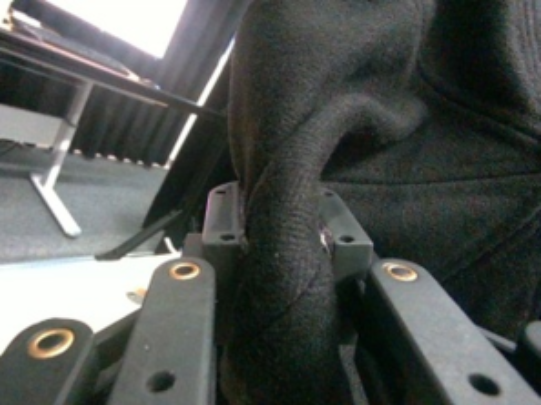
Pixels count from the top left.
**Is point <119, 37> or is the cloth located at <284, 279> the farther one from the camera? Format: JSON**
{"estimate": "point <119, 37>"}

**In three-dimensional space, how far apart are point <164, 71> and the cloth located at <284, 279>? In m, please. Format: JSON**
{"estimate_m": 2.31}

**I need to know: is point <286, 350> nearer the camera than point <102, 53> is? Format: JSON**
{"estimate": true}

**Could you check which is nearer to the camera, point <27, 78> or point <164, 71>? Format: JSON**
{"estimate": "point <27, 78>"}

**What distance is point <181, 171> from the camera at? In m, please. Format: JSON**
{"estimate_m": 1.66}

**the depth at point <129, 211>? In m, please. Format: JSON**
{"estimate_m": 2.10}

